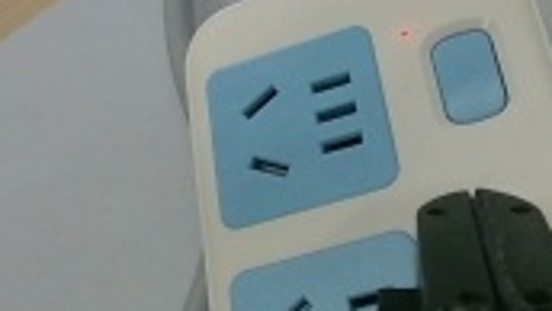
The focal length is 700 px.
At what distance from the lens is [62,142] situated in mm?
196

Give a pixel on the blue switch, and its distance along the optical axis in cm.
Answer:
(466,72), 12.5 cm

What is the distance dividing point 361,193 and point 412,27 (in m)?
0.034

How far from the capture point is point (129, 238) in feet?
0.579

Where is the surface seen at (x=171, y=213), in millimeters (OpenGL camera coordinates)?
(-24, -14, -174)

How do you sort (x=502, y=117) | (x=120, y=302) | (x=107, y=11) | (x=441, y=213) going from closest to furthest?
1. (x=441, y=213)
2. (x=502, y=117)
3. (x=120, y=302)
4. (x=107, y=11)

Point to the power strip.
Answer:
[380,139]

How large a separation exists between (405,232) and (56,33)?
0.440 feet

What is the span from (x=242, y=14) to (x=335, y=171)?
43mm

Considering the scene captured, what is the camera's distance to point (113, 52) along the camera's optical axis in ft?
0.661

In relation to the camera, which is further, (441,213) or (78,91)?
(78,91)

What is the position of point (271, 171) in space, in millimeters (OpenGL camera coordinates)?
(0, -3, -133)

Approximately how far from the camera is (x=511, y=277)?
3.01 inches

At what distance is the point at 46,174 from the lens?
0.638ft

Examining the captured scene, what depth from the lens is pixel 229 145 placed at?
0.453 ft

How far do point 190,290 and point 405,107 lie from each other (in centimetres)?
6.5

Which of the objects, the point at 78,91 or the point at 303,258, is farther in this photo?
the point at 78,91

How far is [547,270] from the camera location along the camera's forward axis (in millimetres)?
77

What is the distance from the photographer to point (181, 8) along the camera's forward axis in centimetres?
18.5
